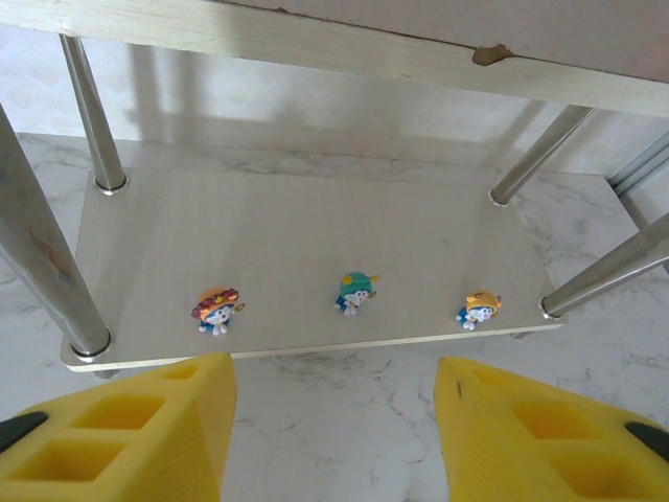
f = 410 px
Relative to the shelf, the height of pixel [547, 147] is 0.10 m.
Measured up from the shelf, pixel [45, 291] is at 0.11 m.
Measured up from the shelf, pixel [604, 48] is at 0.28 m.
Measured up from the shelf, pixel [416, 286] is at 0.00 m.
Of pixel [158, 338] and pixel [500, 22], pixel [158, 338] is lower.
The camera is 0.34 m above the shelf.
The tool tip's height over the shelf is 0.25 m.
